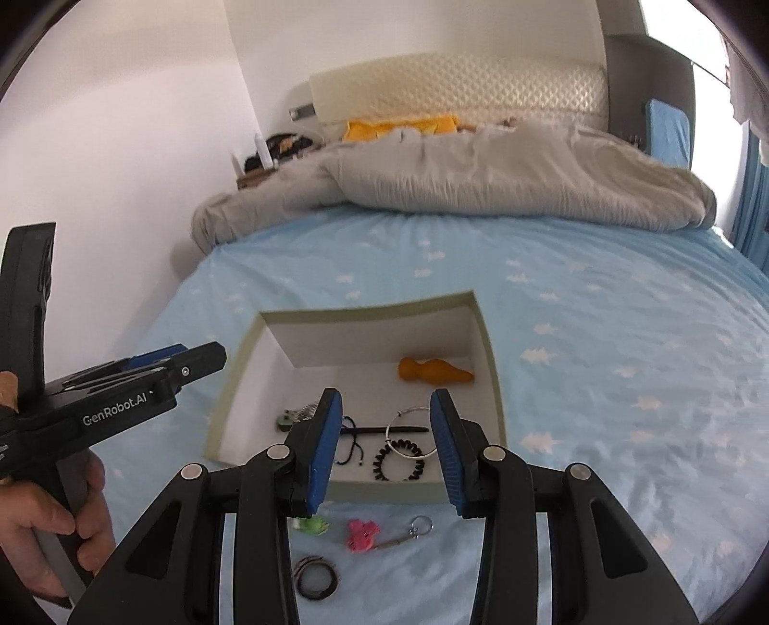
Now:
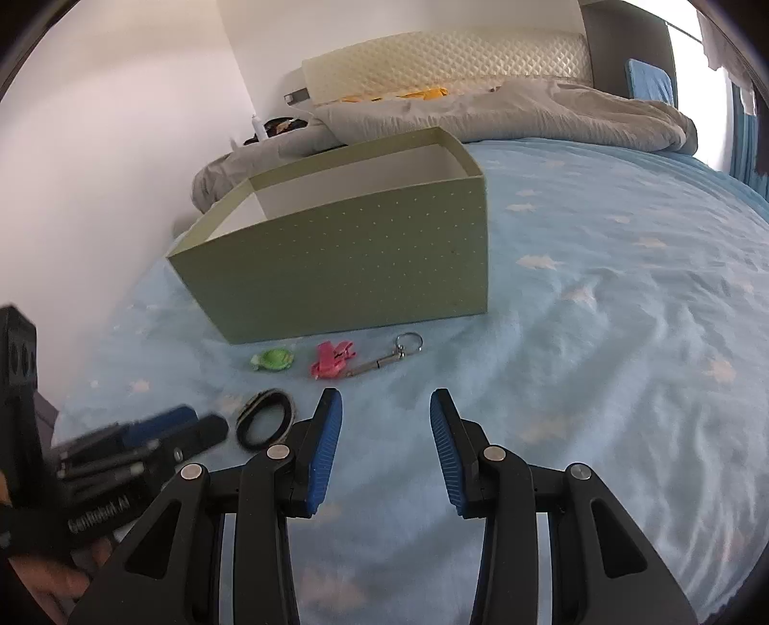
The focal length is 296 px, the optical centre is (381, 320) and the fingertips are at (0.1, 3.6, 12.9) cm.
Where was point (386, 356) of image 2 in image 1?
[404, 535]
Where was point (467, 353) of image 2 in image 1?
[465, 538]
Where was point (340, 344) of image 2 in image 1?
[367, 524]
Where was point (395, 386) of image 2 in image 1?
[410, 559]
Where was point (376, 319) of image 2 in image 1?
[394, 495]
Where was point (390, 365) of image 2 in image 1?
[407, 542]
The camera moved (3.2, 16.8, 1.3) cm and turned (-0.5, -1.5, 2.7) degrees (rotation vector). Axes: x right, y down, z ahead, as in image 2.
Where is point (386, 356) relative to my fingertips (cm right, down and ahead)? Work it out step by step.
Match in image 1: (404, 535)
Lens distortion: too large to triangulate
Depth ~ 20.6 cm
Right of the camera = (x - centre x) * depth / focal length = (386 - 381) * 20.6 / 296 = 0.3 cm
Down from the camera = (y - centre y) * depth / focal length = (356 - 320) * 20.6 / 296 = 2.5 cm
From the fingertips = (right, down, depth) - fingertips = (0.3, 2.5, 20.6) - (0.1, 3.6, 12.9) = (0.2, -1.1, 7.7) cm
Between the fingers? no
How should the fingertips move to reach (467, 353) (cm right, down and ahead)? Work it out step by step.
Match in image 1: (465, 538)
Lens distortion: too large to triangulate
Depth ~ 19.0 cm
Right of the camera ~ 5.8 cm
Down from the camera ~ 2.2 cm
From the fingertips = (right, down, depth) - fingertips = (5.8, 2.2, 19.0) - (0.1, 3.6, 12.9) = (5.7, -1.4, 6.1) cm
Between the fingers? no
